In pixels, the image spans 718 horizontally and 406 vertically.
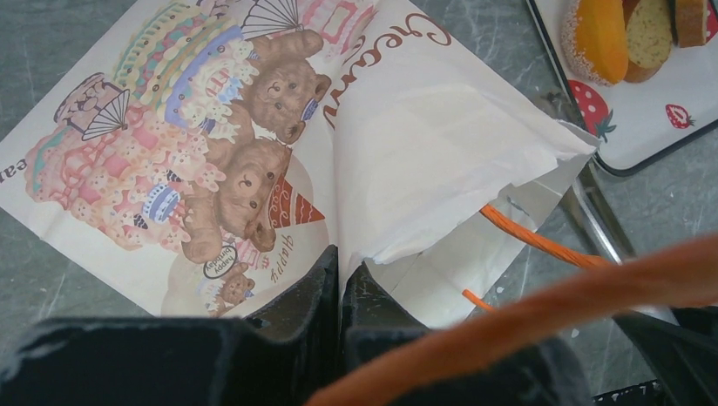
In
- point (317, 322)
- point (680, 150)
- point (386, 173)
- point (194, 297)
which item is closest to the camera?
point (317, 322)

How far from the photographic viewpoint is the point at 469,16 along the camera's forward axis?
0.403 m

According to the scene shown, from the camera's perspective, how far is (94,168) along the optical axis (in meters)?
0.285

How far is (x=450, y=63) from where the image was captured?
0.520 feet

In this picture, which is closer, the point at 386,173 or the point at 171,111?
the point at 386,173

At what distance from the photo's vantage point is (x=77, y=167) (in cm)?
28.6

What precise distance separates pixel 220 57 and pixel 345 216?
218 mm

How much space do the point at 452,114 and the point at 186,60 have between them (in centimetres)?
23.6

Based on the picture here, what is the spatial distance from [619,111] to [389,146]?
0.428m

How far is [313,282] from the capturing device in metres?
0.104

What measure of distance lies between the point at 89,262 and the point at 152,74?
0.153 metres

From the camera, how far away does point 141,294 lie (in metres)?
0.280

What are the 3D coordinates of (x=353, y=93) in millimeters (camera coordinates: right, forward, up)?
(-2, 157, 45)

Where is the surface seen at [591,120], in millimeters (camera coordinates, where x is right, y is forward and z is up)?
(267, 429, 95)

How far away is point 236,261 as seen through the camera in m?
0.259

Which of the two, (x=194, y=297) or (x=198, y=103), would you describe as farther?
(x=198, y=103)

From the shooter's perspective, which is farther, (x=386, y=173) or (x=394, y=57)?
(x=394, y=57)

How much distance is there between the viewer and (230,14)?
0.298 meters

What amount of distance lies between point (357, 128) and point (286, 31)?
0.594 ft

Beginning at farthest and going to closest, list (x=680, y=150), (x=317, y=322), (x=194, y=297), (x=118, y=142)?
(x=680, y=150), (x=118, y=142), (x=194, y=297), (x=317, y=322)

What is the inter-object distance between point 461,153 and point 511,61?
32.8 centimetres

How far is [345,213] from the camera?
0.455ft

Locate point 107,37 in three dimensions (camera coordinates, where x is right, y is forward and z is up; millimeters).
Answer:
(-206, 307, 135)
